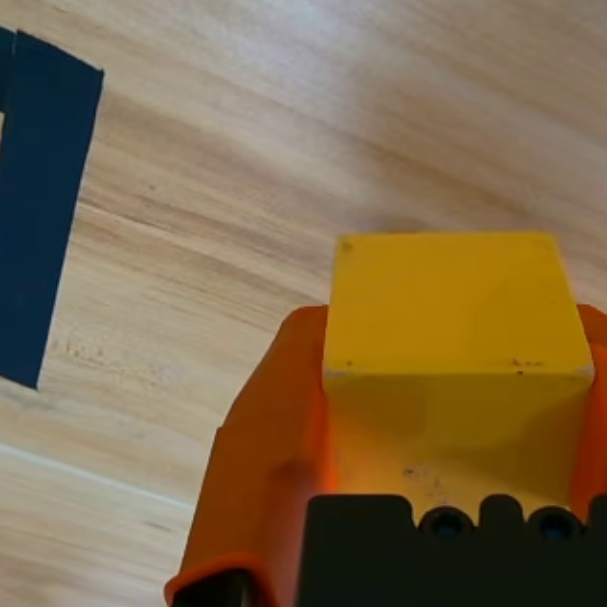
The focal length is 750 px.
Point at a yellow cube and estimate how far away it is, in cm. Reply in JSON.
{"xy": [456, 364], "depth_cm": 11.9}
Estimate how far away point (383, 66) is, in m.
0.16
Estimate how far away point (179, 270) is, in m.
0.19
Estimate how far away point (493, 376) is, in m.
0.12
